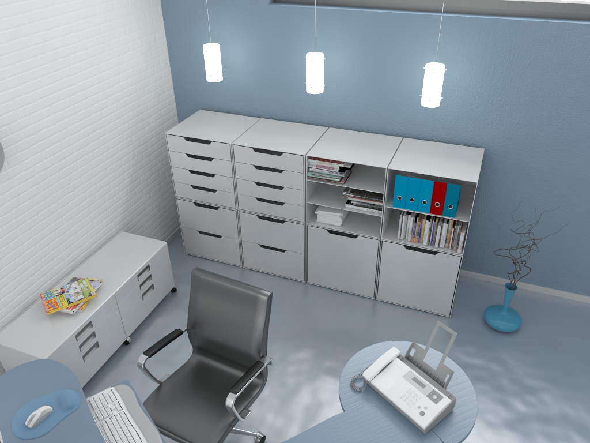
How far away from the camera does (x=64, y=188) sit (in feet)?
11.2

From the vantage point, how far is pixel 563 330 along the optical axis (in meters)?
3.68

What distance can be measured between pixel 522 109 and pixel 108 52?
9.31ft

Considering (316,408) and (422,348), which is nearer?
(422,348)

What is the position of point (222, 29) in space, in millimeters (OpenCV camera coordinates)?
(-551, -1460, 3894)

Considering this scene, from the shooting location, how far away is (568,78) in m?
3.19

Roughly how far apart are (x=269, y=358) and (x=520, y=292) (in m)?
2.33

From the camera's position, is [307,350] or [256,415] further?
[307,350]

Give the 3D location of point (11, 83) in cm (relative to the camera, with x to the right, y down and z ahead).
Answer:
(-160, -78, 289)

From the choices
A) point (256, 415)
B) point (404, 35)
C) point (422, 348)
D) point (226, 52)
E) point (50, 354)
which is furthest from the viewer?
point (226, 52)

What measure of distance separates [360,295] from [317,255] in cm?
47

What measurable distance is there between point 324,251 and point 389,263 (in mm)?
504

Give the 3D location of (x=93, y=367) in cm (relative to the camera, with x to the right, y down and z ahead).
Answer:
(-131, 94, 331)

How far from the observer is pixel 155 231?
4.49 metres

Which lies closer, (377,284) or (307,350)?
(307,350)

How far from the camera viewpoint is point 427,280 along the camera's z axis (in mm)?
3701

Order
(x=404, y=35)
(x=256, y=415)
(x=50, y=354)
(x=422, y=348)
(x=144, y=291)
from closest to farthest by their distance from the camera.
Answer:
(x=422, y=348)
(x=50, y=354)
(x=256, y=415)
(x=404, y=35)
(x=144, y=291)

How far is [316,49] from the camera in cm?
370

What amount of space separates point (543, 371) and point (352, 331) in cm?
128

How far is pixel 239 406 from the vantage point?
105 inches

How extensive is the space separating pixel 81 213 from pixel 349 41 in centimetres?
224

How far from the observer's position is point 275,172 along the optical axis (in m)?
3.94

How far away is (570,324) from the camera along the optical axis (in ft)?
12.2
